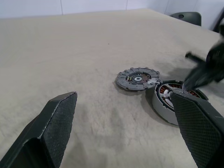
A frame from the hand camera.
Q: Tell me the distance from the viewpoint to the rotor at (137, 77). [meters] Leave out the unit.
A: 0.273
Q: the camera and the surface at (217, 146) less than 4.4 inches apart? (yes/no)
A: Yes
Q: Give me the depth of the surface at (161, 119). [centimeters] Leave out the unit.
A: 21.7
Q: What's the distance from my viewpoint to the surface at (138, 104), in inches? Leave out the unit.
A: 9.3
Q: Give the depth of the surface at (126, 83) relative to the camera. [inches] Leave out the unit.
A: 10.2
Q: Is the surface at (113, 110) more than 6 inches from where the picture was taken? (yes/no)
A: Yes
